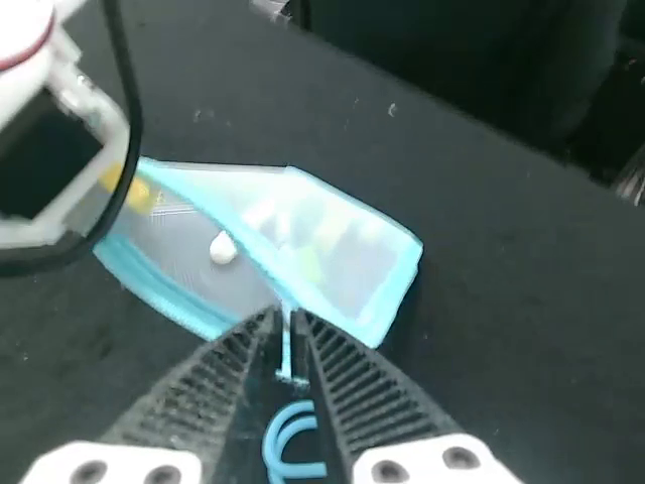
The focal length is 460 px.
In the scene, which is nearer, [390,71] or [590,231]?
[590,231]

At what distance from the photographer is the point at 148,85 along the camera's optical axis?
41.8 centimetres

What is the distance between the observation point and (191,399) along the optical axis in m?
0.090

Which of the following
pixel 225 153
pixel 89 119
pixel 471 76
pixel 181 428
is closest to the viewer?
pixel 181 428

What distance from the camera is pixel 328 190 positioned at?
350 millimetres

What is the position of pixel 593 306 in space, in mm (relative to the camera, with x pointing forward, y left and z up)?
(316, -190, -47)

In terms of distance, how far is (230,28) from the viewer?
0.490 meters

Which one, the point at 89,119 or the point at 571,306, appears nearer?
the point at 89,119

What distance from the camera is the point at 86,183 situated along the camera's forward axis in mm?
129

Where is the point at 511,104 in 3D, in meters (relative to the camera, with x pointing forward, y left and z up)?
(0.647, -0.274, 0.188)

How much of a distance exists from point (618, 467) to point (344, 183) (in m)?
0.252

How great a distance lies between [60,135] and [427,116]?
366 millimetres

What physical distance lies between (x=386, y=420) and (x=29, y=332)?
25.6cm

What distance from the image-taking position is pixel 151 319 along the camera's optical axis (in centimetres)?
27.9

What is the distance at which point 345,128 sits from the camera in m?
0.407

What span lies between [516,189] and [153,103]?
1.046ft

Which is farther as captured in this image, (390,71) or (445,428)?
(390,71)

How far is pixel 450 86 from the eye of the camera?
0.651m

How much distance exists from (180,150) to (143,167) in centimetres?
21.1

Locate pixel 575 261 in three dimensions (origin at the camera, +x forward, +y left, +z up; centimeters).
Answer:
(33.9, -19.1, -1.8)

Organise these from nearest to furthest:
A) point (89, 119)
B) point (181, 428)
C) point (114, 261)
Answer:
point (181, 428) → point (89, 119) → point (114, 261)

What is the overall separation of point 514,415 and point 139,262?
8.78 inches

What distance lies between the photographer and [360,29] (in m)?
0.651
